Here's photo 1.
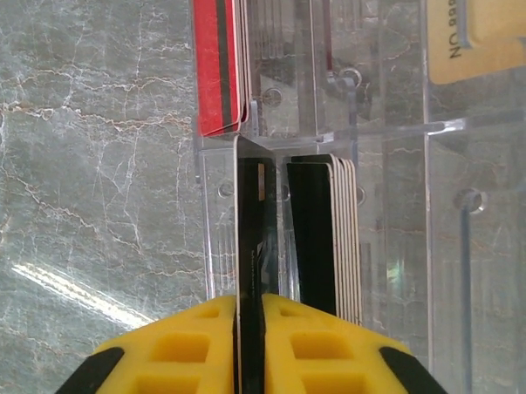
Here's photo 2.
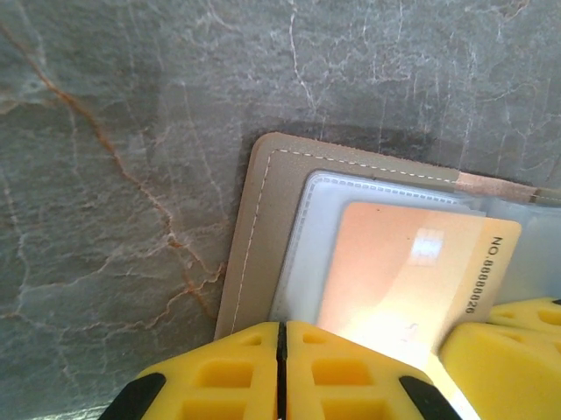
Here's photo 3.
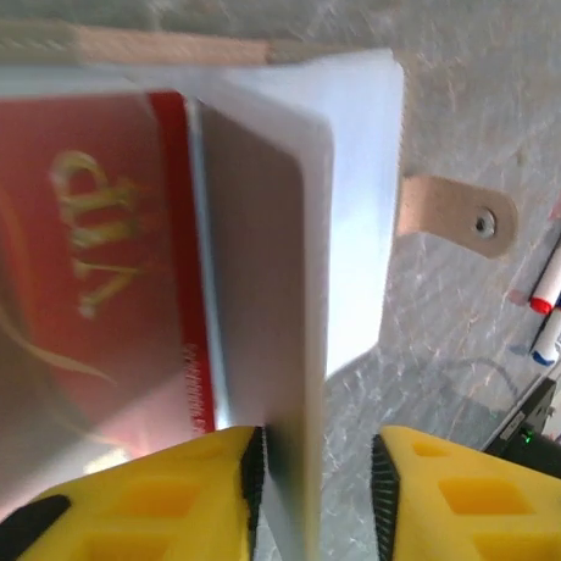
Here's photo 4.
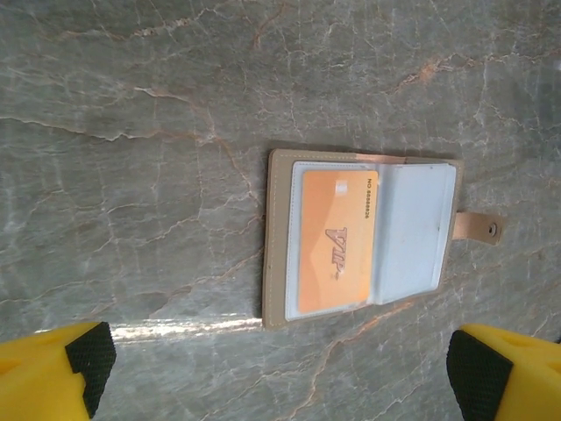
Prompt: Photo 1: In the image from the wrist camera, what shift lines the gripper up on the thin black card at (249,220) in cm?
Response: Left 0.1 cm, up 2.7 cm

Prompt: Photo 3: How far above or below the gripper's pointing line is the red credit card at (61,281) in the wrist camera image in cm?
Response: Up 3.5 cm

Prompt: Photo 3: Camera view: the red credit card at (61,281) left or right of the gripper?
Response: Left

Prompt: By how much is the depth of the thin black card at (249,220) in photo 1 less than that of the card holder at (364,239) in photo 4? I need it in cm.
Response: 13.5 cm

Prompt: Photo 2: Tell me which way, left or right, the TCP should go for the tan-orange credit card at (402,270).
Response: Right

